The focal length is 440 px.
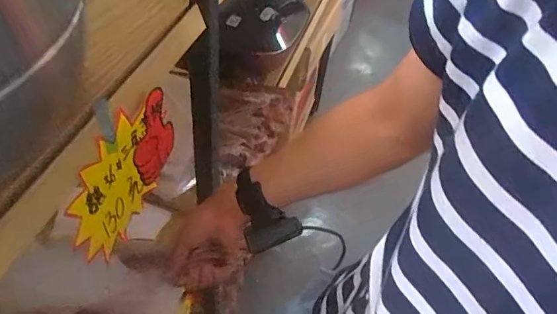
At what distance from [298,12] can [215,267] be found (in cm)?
91.3

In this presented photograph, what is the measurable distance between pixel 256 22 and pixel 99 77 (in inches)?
29.90

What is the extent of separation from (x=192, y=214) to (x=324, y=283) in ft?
0.65

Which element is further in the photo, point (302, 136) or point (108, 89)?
point (302, 136)

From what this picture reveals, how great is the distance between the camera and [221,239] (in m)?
0.58

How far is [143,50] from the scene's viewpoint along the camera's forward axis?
42.7 centimetres

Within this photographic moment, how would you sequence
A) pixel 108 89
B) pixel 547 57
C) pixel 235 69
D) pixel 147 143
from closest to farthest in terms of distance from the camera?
pixel 547 57
pixel 108 89
pixel 147 143
pixel 235 69

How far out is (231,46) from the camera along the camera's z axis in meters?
1.06

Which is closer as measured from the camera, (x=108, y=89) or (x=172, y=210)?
(x=108, y=89)

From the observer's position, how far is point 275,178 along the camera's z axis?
0.51 metres

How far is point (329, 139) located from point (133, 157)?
19.8cm

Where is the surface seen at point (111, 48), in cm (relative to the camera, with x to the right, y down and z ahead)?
(-15.8, -10.3, 41.9)

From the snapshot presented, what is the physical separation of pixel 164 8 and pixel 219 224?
27.2 cm

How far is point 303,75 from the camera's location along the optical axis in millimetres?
1429

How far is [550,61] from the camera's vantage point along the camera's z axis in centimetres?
19.2

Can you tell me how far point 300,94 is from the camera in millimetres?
1552

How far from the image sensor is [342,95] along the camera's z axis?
2.91m

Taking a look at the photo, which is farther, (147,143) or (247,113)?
(247,113)

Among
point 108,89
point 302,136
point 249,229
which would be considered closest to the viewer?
point 108,89

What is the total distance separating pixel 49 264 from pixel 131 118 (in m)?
0.33

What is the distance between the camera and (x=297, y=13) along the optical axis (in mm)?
1288

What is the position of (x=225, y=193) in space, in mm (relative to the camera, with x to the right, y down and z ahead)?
(-70, 48, 580)

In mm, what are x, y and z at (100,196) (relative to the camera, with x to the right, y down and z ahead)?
(-152, 34, 379)
